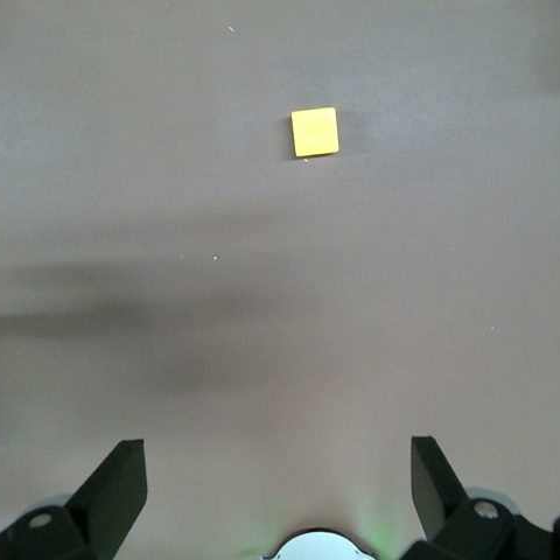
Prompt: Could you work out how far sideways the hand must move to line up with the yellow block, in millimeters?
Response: right by 21 mm

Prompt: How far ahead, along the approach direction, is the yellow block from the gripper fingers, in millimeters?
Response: 371 mm

